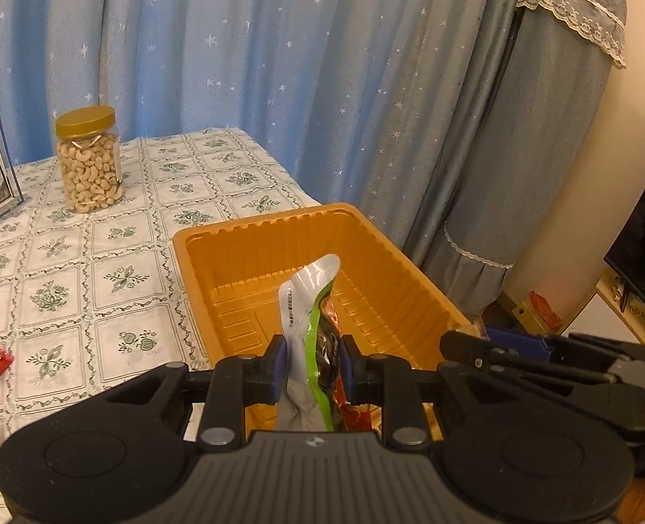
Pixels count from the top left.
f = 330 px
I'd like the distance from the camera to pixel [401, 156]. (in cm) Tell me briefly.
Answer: Around 119.2 cm.
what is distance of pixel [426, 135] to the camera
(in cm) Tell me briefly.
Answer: Looks like 110.3 cm.
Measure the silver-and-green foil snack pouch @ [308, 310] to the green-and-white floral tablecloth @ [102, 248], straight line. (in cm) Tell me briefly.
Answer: Around 33.5 cm, point to point.
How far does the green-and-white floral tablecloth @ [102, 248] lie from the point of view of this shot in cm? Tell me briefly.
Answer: Somewhere near 34.4 cm.
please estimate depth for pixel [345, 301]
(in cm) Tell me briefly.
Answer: Close to 36.2 cm.
